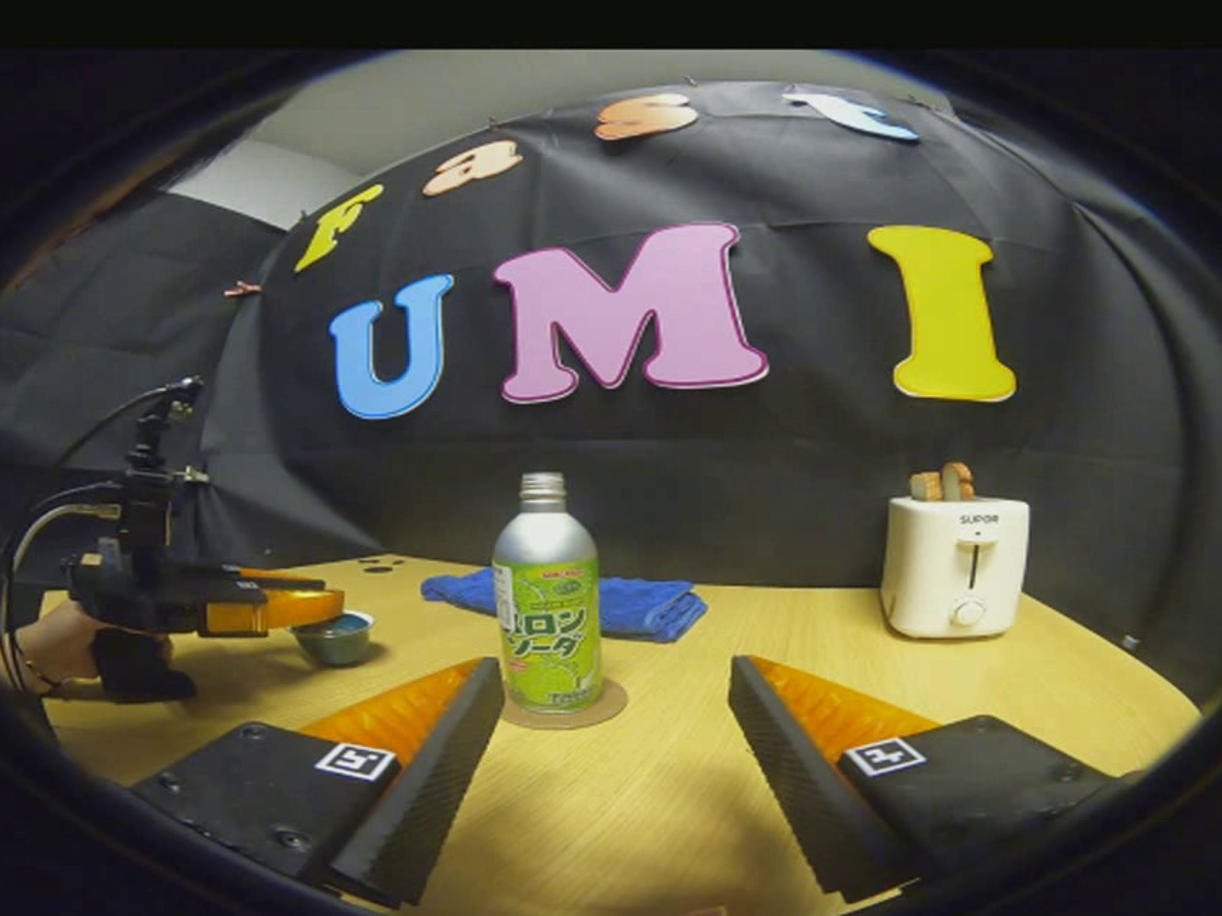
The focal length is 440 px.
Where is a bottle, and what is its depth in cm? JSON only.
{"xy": [547, 603], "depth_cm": 23.4}
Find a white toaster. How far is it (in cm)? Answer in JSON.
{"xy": [959, 564], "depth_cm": 26.9}
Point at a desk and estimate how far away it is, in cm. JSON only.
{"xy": [637, 819], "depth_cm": 14.5}
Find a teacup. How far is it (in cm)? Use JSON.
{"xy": [334, 639], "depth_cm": 27.0}
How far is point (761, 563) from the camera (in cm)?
51.7
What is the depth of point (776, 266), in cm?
39.4
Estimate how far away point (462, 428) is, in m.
0.604
